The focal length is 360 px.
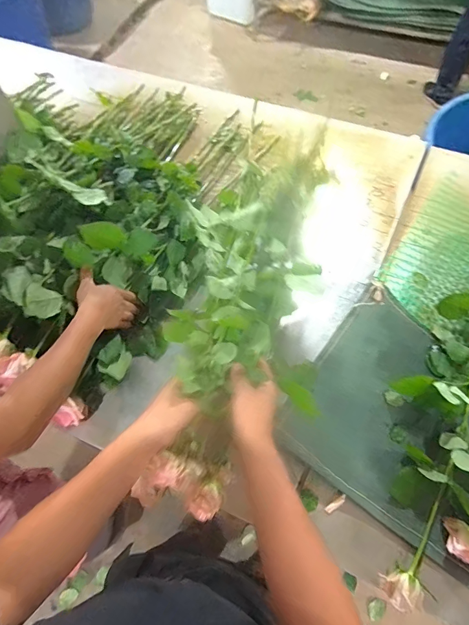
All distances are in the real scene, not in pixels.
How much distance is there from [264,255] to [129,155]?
0.47m

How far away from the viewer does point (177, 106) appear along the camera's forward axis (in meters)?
1.05

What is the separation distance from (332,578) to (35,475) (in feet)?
1.92

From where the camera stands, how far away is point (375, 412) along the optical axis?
1.883ft

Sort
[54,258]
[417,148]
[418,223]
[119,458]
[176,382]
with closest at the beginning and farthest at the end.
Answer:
[119,458]
[176,382]
[54,258]
[418,223]
[417,148]

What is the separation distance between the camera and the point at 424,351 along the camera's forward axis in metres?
0.63

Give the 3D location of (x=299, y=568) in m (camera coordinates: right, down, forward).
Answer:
(0.065, 0.260, 0.333)

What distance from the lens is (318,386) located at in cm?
57.4

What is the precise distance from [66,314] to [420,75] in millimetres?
2677

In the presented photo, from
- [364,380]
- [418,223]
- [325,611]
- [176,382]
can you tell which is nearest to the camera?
[325,611]

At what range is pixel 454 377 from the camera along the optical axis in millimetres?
601

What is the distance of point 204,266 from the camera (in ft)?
2.55

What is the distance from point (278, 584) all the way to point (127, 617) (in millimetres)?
148

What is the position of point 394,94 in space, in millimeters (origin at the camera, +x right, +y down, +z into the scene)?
(983, -1300, 2379)

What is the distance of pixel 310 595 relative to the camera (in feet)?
1.03

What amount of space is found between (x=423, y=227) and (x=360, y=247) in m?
0.13

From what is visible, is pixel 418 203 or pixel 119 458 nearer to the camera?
pixel 119 458

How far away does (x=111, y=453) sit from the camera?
421 mm

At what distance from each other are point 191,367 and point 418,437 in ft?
1.26

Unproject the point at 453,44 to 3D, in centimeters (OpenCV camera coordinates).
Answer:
(120.0, -143.2, 215.0)

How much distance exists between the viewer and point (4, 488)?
60.2cm

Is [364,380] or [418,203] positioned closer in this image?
[364,380]

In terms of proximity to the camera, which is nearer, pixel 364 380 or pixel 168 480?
pixel 168 480
